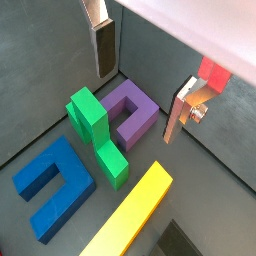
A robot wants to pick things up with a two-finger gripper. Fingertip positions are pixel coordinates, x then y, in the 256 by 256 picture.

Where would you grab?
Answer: [[59, 186], [78, 221]]

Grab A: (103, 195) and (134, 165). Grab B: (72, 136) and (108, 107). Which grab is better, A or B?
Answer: B

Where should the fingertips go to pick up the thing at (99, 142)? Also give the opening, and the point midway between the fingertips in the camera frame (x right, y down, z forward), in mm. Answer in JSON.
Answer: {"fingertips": [[74, 136], [108, 109]], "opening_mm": 70, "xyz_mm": [-56, -9, 270]}

